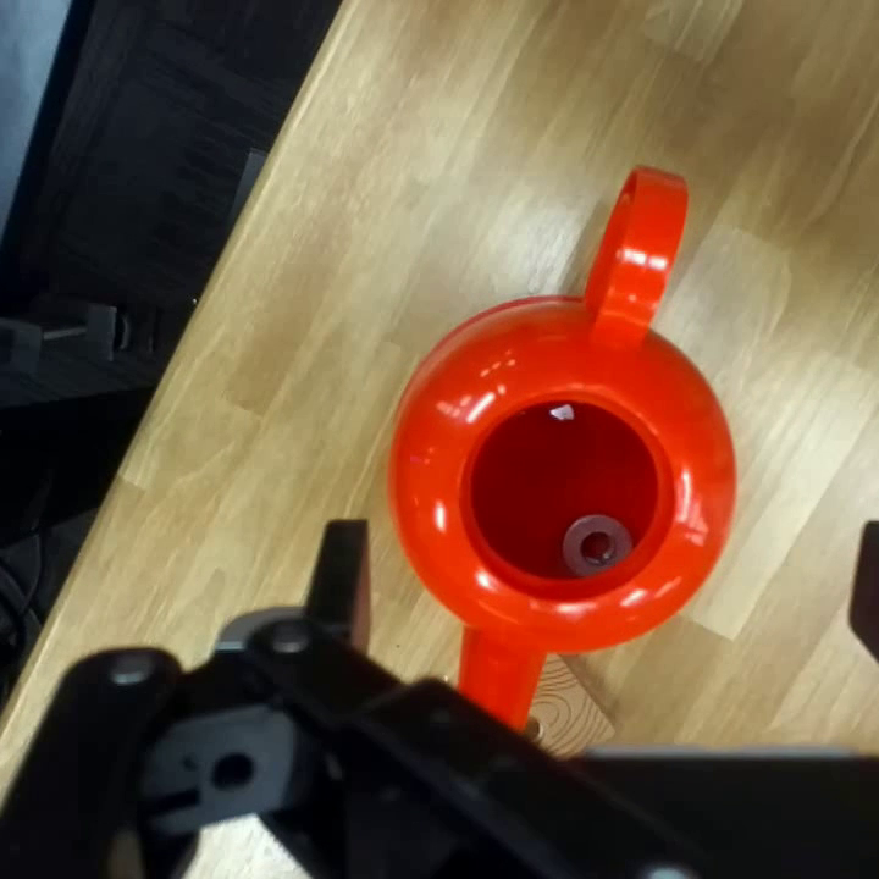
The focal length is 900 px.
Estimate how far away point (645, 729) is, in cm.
32.7
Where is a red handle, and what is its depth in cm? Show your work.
Pixel: (647, 221)
Opposite edges: (605, 345), (665, 171)
Size in the image = sqrt((665 - 605)^2 + (345 - 171)^2) = 184 px
Physical size: about 4.5 cm
Depth = focal length * physical size / size in the image = 900 * 4.5 / 184 = 22.0 cm
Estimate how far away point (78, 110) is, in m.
1.00
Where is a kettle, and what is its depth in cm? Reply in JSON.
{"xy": [560, 449], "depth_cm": 30.6}
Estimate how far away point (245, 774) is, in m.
0.12
